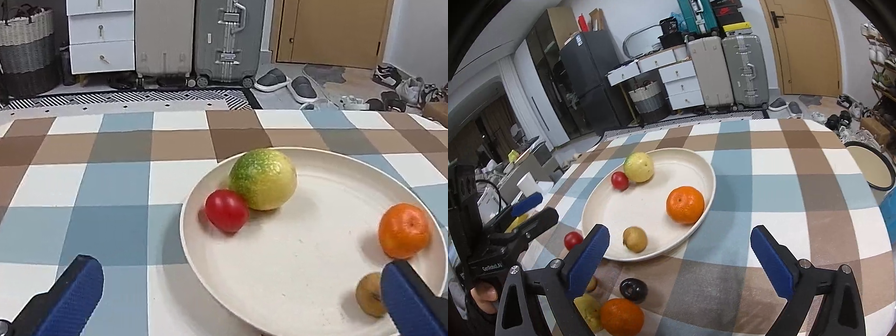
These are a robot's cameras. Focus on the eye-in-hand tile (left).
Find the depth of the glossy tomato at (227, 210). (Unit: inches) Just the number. 9.0
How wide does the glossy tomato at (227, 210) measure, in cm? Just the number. 3.3
